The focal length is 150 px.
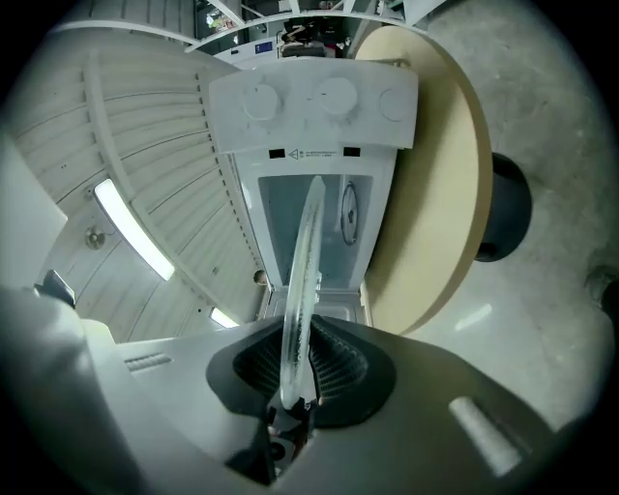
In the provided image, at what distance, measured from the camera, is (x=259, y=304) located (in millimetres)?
4621

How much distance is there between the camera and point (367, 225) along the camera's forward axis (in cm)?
27.0

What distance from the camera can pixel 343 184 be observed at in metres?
0.493

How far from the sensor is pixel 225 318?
8.304 feet

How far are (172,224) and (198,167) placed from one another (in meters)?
1.187

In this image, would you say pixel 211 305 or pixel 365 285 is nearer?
pixel 365 285

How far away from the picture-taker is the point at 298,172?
8.40 inches

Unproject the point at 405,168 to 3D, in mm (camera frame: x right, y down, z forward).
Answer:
(156, -125, 193)

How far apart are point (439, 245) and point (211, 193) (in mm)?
3454

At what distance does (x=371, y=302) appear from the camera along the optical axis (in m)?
0.352

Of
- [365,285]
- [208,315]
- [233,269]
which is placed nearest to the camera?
[365,285]

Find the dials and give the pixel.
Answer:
[339, 97]

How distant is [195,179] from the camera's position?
83.97 inches

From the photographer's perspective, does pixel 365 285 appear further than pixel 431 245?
Yes

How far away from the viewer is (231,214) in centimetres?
342.0

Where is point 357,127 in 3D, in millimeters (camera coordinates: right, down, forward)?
(59, -143, 142)

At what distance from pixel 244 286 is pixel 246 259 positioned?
82.4cm

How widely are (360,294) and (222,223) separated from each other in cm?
349.6
